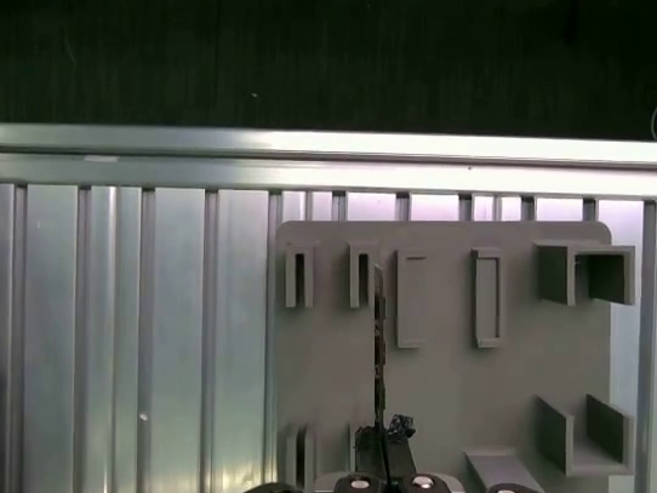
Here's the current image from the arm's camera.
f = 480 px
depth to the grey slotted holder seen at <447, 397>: 29.4 cm.
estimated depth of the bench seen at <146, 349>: 30.4 cm.
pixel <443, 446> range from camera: 29.5 cm.
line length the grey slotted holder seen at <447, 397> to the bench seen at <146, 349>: 19.0 cm.
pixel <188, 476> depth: 30.5 cm.
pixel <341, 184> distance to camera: 30.0 cm.
